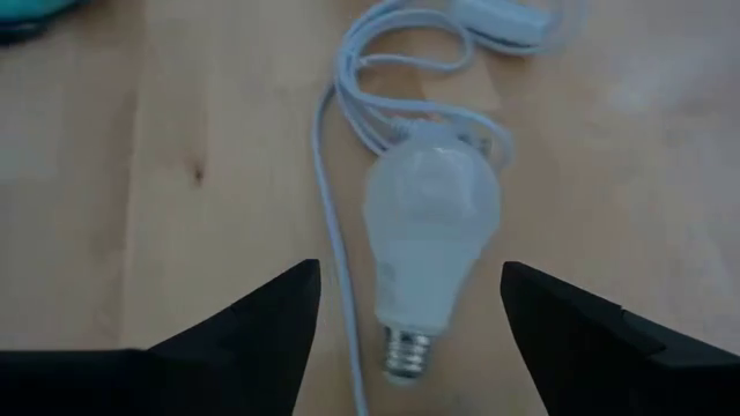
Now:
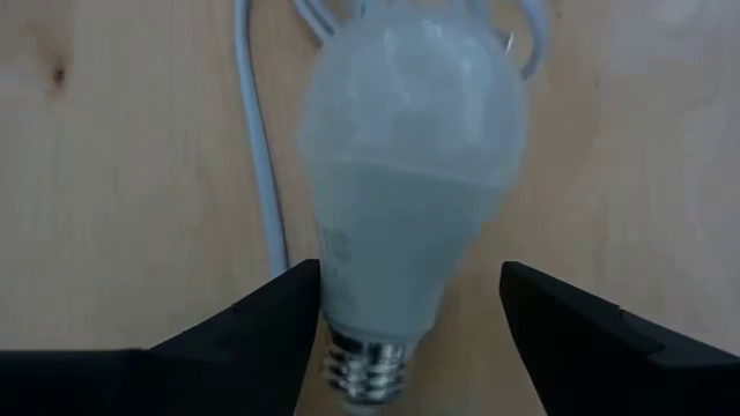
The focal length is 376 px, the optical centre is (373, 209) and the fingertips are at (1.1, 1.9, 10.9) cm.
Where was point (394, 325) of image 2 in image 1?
[429, 318]
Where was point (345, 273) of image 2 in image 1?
[392, 287]
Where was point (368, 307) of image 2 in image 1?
[407, 307]
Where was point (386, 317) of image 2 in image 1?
[424, 313]
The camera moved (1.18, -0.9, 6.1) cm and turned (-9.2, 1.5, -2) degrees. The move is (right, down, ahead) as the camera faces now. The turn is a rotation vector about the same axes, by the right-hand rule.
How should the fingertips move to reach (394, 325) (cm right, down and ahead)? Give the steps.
In image 1: (429, 318)
Lens distortion: small
Without the rotation = (429, 318) rotated by (9.2, -1.5, 2) degrees = (415, 256)
Disparity in y = 256 - 325 = -69 px
Pixels from centre = 256 - 209 = 47 px
Depth = (focal length × move down - pixels from centre × move ahead) / disparity = (376 × (-0.9) - 47 × 6.1) / (-69) = (-338.4 - 286.7) / (-69) = -625.1 / (-69) = 9.1 cm
Right of the camera = (x - centre x) × depth / focal length = (394 - 373) × 9.1 / 376 = 0.5 cm
Down from the camera = (y - centre y) × depth / focal length = (325 - 209) × 9.1 / 376 = 2.8 cm
From the fingertips = (right, down, depth) - fingertips = (0.5, 2.8, 9.1) - (1.1, 1.9, 10.9) = (-0.6, 0.9, -1.8) cm
Between the fingers? yes
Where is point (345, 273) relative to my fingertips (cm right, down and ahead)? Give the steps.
In image 1: (392, 287)
Lens distortion: small
Without the rotation = (392, 287) rotated by (9.2, -1.5, 2) degrees = (380, 226)
Disparity in y = 226 - 273 = -47 px
Pixels from centre = 226 - 209 = 17 px
Depth = (focal length × move down - pixels from centre × move ahead) / disparity = (376 × (-0.9) - 17 × 6.1) / (-47) = (-338.4 - 103.7) / (-47) = -442.1 / (-47) = 9.4 cm
Right of the camera = (x - centre x) × depth / focal length = (345 - 373) × 9.4 / 376 = -0.7 cm
Down from the camera = (y - centre y) × depth / focal length = (273 - 209) × 9.4 / 376 = 1.6 cm
From the fingertips = (right, down, depth) - fingertips = (-0.7, 1.6, 9.4) - (1.1, 1.9, 10.9) = (-1.8, -0.3, -1.5) cm
Between the fingers? yes
